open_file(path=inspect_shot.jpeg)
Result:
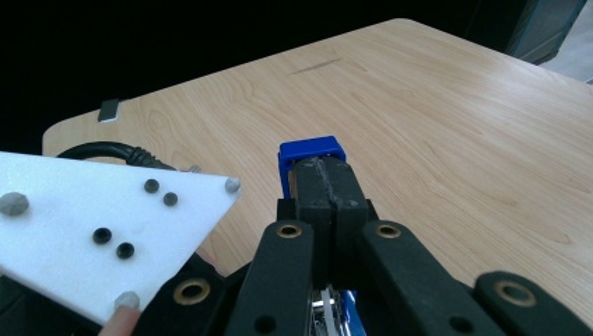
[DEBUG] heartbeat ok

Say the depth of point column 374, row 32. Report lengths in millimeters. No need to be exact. 518 millimeters
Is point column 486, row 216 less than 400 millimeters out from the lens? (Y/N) Y
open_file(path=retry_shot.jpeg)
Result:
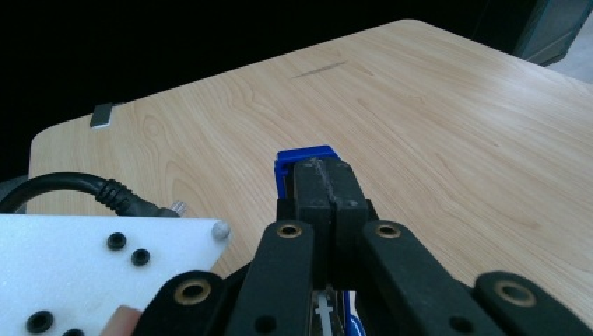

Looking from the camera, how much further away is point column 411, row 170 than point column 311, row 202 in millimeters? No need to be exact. 196 millimeters
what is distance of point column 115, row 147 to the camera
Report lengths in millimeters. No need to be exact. 322 millimeters
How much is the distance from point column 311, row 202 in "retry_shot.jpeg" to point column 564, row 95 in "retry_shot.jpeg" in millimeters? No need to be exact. 414 millimeters
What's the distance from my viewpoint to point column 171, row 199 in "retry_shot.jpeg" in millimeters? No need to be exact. 268 millimeters
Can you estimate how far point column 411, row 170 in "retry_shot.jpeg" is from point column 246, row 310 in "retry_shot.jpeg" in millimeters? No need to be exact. 257 millimeters
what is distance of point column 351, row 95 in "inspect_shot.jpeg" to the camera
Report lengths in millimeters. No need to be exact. 381 millimeters
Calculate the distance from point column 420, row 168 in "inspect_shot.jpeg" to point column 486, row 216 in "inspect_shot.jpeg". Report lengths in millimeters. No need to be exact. 67 millimeters
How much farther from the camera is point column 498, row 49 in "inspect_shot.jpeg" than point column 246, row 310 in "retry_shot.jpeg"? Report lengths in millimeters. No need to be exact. 1230 millimeters
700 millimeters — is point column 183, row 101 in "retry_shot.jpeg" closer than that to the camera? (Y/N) Y
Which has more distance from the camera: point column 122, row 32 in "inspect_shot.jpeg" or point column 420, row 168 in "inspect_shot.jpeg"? point column 122, row 32 in "inspect_shot.jpeg"
